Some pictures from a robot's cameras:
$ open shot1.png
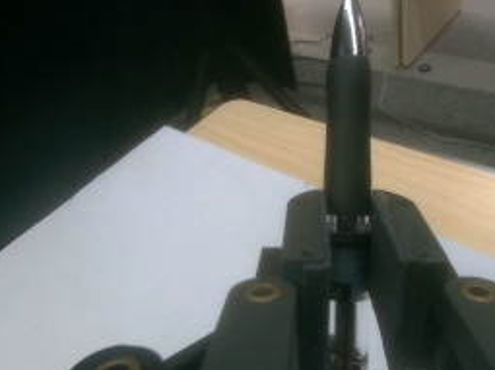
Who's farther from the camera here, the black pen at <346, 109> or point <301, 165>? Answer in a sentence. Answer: Point <301, 165> is more distant.
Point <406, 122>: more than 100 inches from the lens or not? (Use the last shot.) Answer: no
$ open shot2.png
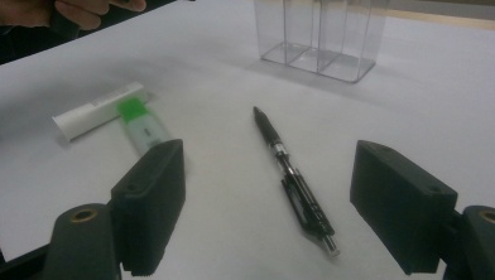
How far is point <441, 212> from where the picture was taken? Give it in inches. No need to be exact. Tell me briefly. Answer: Estimated at 3 inches.
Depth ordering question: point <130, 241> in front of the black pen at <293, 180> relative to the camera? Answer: yes
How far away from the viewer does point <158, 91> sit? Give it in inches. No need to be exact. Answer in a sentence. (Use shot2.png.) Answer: The depth is 12 inches.
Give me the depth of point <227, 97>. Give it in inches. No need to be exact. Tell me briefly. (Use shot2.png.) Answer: 11 inches or so.
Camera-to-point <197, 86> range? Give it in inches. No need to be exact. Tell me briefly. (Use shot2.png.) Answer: Roughly 12 inches.
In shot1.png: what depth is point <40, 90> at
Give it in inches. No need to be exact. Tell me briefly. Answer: Depth: 37 inches.
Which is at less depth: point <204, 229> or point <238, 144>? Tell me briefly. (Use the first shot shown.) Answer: Point <204, 229>, it seems.
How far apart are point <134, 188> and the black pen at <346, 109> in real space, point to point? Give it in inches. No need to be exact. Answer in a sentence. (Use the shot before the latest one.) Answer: I'd say 14 inches.
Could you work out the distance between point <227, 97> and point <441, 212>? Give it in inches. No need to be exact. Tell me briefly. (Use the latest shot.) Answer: Close to 9 inches.
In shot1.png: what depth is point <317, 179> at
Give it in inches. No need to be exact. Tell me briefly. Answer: 15 inches or so.
